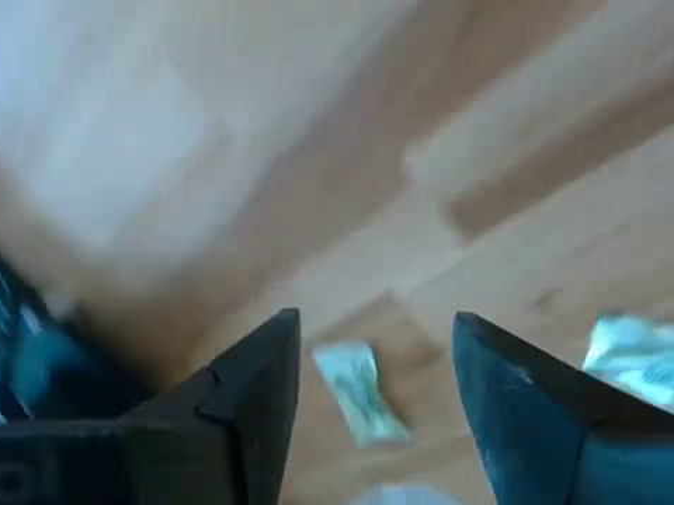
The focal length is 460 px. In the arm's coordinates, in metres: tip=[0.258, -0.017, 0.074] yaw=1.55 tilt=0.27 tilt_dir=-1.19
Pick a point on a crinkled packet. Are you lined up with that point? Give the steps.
Crinkled packet: pixel (346, 362)
Where the gripper would land: (418, 218)
Offset right in the picture ≈ -0.031 m
Offset up in the picture ≈ -0.081 m
Picture right, in the arm's axes = (cos(yaw), sin(yaw)) = (cos(1.55), sin(1.55)) = (0.021, 1.000)
Picture up, in the arm's axes = (-sin(yaw), cos(yaw)) = (-1.000, 0.021)
Move = offset right × picture right + offset up × picture up = -0.031 × (0.021, 1.000) + (-0.081) × (-1.000, 0.021) = (0.080, -0.033) m
Target = tip + move = (0.258, -0.017) + (0.080, -0.033) = (0.338, -0.050) m
Distance to move = √(0.080² + (-0.033)²) = 0.087 m
Lined up (within 0.02 m)? 0.087 ≥ 0.02, so no
